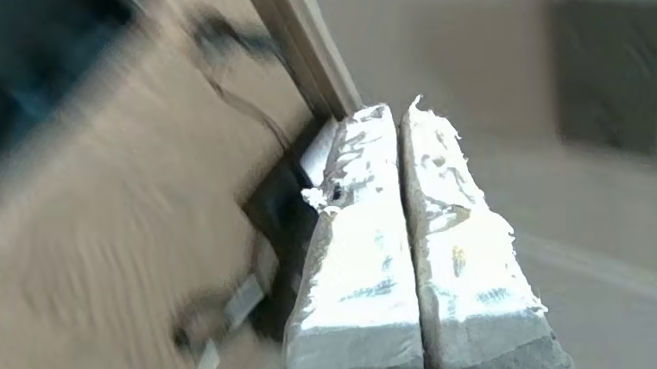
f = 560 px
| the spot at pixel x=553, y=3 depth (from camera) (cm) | 40.5 |
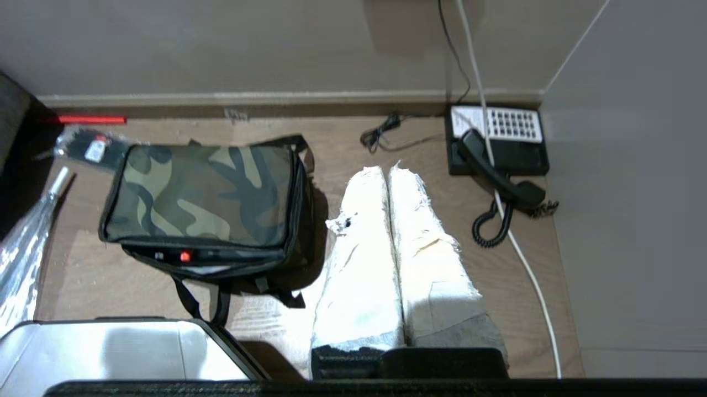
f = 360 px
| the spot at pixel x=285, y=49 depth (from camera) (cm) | 68.9 |
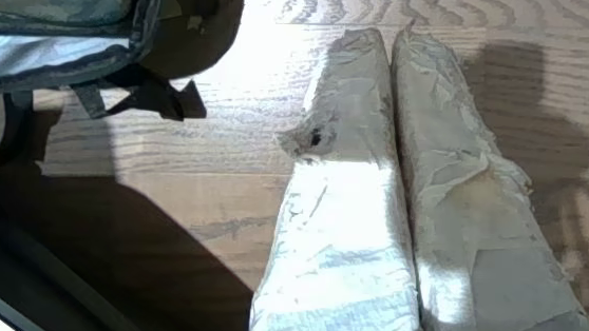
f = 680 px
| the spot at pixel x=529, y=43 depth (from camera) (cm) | 57.3 |
